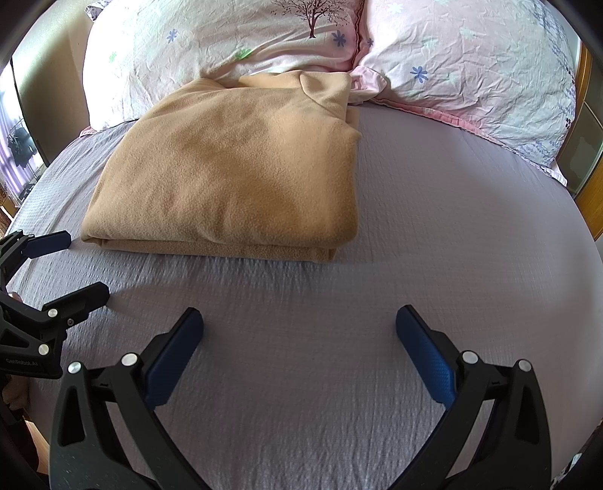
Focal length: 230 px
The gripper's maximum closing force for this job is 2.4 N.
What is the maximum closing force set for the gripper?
The maximum closing force is set to 2.4 N.
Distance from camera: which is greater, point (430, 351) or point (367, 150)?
point (367, 150)
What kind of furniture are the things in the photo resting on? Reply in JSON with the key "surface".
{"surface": "bed"}
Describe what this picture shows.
A folded tan cloth lies on a bed with a grey sheet, in front of two patterned pillows, with black gripper jaws with dark blue pads at the bottom and left edges.
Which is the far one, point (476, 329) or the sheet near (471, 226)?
the sheet near (471, 226)
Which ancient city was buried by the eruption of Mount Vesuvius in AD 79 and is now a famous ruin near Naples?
Pompeii was buried by the eruption of Mount Vesuvius in AD 79.
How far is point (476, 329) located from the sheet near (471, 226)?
90 millimetres
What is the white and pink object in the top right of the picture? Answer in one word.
Pillow
